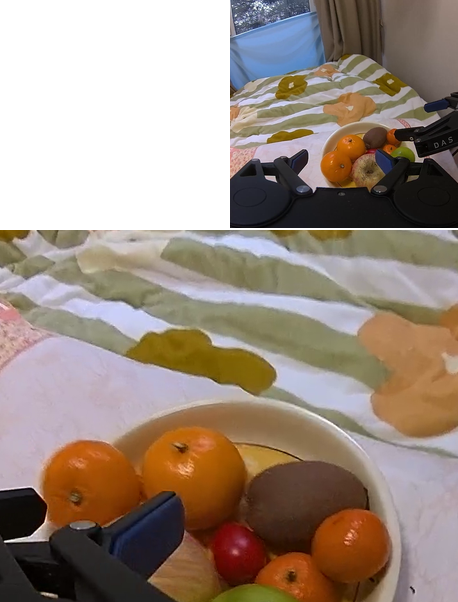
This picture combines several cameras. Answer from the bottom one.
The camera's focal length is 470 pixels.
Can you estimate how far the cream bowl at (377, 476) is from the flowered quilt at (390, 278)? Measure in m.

Around 0.523 metres.

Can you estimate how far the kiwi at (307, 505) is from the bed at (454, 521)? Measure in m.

Around 0.091 metres.

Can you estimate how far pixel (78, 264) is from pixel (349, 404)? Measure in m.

Around 0.681 metres.

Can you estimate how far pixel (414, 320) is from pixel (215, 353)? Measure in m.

Around 0.290 metres.

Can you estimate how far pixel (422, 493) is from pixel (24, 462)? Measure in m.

Around 0.292 metres.

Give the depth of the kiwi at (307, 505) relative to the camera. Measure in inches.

Around 9.5 inches.

